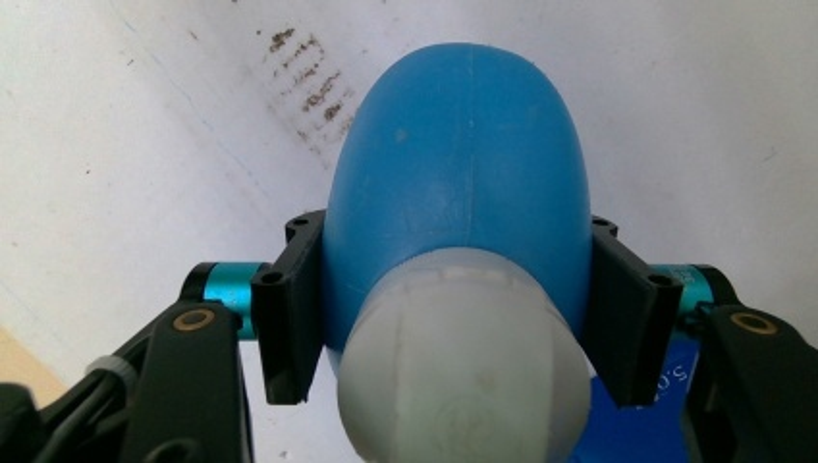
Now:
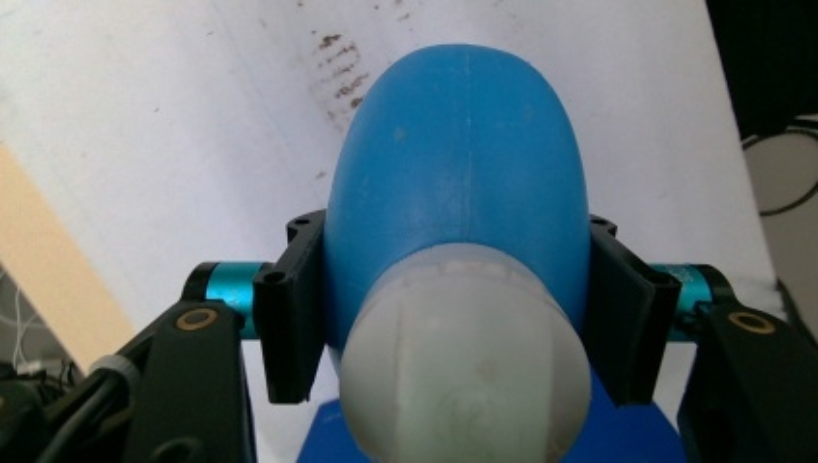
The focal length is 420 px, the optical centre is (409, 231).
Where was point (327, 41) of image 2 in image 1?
[278, 40]
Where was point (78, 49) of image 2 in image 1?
out of view
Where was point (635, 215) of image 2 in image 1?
[732, 191]
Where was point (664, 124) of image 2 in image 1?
[756, 59]
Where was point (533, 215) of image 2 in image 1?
moved
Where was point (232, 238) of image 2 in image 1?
hidden
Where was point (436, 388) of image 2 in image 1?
moved
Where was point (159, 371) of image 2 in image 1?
on the gripper
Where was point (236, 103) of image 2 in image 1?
[180, 143]
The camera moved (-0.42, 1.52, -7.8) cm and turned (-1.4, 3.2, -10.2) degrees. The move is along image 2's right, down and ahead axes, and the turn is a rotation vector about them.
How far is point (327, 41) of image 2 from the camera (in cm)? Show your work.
Match in image 1: (278, 40)
Lens distortion: small
Corrected for the turn = (278, 40) rotated by (1.4, -3.2, 10.2) degrees = (288, 1)
Shift in y = 1 − 41 = -40 px
Pixels from centre = 1 − 231 = -230 px
Depth = (focal length × move down − pixels from centre × move ahead) ÷ shift = (420 × 1.52 − (-230) × (-7.8)) ÷ (-40) = (638.4 − 1794) ÷ (-40) = -1155.6 ÷ (-40) = 28.9 cm
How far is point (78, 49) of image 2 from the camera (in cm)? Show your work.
Match in image 1: out of view, so can't triangulate
Depth ≈ 29.6 cm
